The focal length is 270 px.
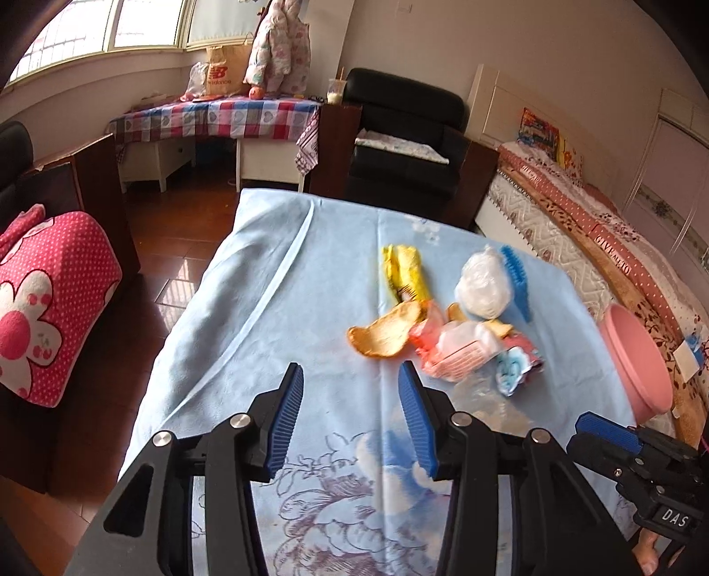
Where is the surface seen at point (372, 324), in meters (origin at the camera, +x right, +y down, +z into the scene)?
(0.016, 0.020, 0.228)

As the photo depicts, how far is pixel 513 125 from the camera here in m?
1.413

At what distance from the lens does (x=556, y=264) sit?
2.648ft

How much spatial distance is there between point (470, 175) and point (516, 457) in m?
1.465

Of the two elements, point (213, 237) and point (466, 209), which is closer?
point (213, 237)

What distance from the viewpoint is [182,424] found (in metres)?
0.135

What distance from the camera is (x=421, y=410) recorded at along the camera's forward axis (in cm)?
8.6

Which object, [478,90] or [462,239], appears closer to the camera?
[462,239]

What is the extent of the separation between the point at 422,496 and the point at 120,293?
1042mm

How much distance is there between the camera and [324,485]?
0.449 ft

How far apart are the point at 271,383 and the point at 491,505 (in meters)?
0.162

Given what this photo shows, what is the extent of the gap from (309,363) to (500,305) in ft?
0.599

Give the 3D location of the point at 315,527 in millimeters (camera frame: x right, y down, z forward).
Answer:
(-21, 130, 116)

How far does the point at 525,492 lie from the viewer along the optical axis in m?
0.050

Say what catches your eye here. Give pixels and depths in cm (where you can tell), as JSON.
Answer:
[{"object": "red polka-dot cushion", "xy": [40, 301]}, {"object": "pink bin", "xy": [638, 359]}, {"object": "light blue tablecloth", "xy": [274, 319], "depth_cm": 21.8}, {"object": "bed", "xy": [589, 239]}, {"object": "pink packet", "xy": [456, 350], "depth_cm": 18.7}, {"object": "white plastic bag", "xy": [483, 283], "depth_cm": 23.2}]

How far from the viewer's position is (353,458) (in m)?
0.153

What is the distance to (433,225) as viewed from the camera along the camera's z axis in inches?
14.18

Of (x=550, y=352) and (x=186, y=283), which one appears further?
(x=186, y=283)
